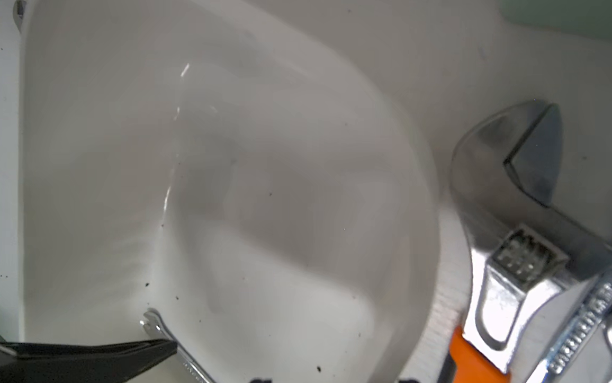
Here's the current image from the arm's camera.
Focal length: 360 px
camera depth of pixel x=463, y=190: 0.117 m
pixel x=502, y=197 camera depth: 0.112 m
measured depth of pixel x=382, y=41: 0.131 m
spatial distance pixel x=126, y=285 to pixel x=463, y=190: 0.202 m
